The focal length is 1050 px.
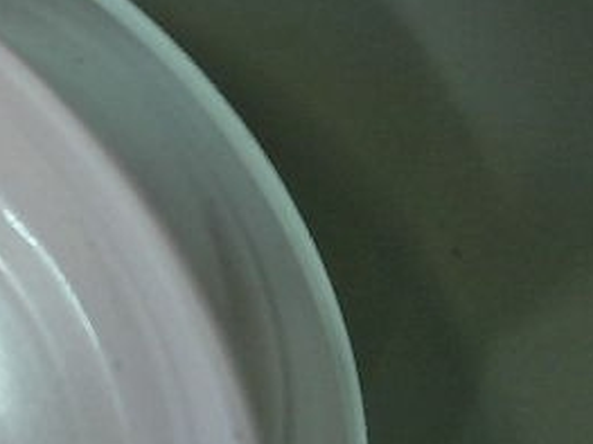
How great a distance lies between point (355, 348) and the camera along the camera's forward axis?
19.5 centimetres

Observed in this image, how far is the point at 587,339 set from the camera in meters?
0.18

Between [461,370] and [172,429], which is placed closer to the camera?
[172,429]

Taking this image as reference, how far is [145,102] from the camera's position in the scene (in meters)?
0.16

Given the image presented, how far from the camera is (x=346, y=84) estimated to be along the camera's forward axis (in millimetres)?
178

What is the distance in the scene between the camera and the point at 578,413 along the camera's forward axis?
189 millimetres

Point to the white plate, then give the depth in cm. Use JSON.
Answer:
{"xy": [217, 167], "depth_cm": 16.6}

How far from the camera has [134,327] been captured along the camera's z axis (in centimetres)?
15.8

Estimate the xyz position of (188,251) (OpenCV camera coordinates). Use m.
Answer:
(-0.017, 0.005, 0.166)

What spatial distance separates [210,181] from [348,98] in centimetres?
3.0

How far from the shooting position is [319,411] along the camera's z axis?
0.18m

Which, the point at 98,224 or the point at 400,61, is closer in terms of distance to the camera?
the point at 98,224

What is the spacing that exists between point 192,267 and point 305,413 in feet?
0.10

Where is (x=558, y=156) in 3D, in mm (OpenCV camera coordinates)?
(42, -11, 174)

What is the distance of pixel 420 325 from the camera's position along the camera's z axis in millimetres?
190
